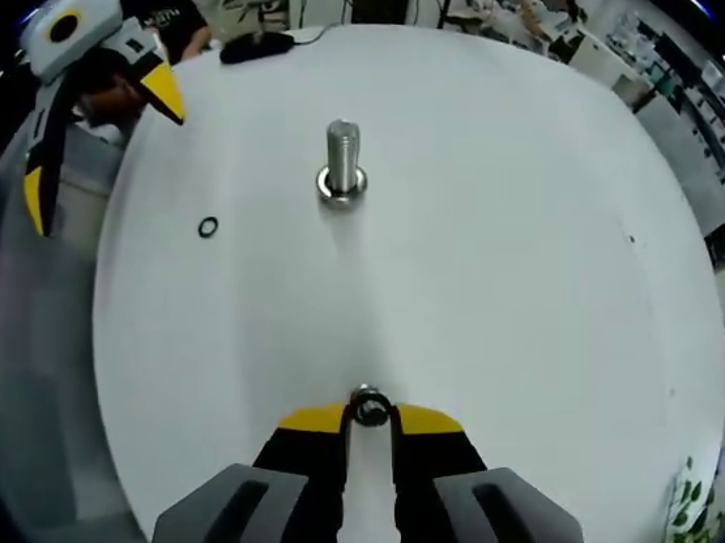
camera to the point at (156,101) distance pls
The camera is 10.7 cm from the point at (156,101).
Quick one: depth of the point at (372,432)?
Approximately 14.6 cm.
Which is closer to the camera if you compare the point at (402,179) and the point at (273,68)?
Pretty sure it's the point at (402,179).
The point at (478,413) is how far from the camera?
About 15.2 cm from the camera.
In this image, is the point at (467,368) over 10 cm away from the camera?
yes
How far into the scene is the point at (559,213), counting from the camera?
Somewhere near 21.6 cm.
